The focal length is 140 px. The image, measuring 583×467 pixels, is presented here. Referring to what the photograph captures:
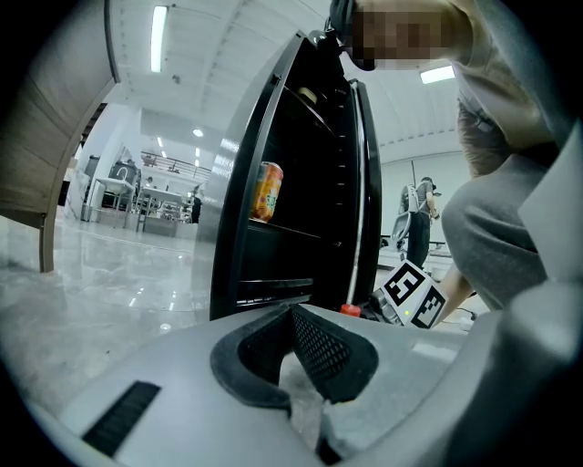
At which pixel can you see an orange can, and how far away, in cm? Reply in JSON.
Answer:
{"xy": [267, 191], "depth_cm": 22.9}

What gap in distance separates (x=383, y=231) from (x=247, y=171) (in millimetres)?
3518

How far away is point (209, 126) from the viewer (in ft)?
8.900

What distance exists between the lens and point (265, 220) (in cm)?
24.1

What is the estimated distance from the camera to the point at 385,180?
2.887 meters

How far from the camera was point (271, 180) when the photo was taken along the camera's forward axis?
0.231 meters

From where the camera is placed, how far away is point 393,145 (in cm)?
247.7

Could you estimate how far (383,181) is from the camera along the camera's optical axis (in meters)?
2.923

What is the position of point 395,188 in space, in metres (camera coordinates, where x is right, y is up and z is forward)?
(2.478, 1.104, 2.696)

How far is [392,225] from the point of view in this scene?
2.725 metres

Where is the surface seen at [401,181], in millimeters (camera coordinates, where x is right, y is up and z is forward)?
(2581, 1264, 2586)

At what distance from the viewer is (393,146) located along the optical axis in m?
2.503
